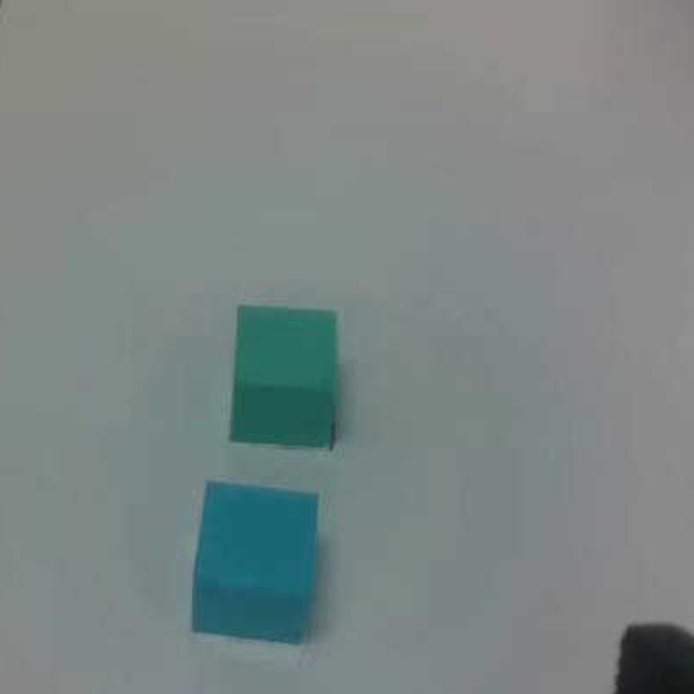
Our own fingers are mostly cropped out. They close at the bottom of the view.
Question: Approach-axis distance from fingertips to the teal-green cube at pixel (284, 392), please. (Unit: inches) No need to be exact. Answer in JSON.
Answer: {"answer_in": 11}

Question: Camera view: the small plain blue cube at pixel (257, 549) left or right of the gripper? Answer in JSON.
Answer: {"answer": "right"}

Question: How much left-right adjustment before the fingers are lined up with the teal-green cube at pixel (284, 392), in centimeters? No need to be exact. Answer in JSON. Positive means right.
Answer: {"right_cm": 4}

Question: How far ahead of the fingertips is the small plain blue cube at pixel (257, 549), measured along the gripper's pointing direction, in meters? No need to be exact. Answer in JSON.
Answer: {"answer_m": 0.22}

